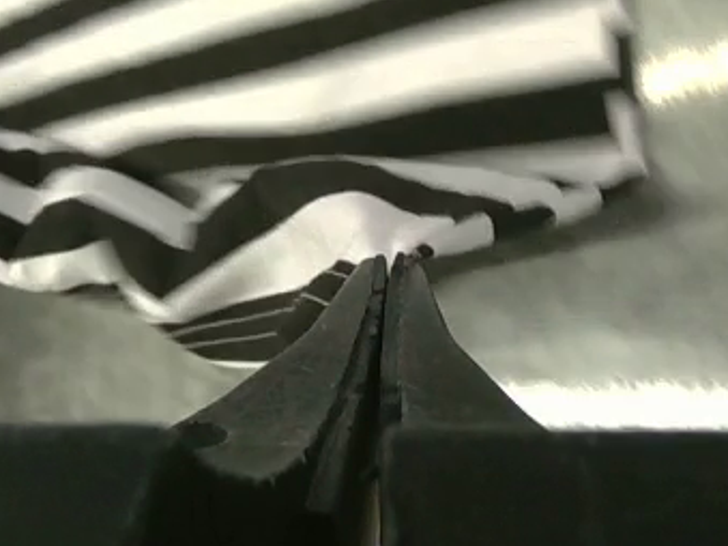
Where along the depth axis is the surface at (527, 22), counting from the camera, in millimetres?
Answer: About 220 mm from the camera.
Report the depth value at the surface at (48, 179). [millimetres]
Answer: Around 360 mm.
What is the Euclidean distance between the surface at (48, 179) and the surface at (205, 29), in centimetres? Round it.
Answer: roughly 10 cm
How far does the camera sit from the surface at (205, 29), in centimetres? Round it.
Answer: It's roughly 31 cm from the lens.
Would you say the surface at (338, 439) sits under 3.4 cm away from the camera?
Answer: no
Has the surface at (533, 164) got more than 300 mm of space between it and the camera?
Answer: no
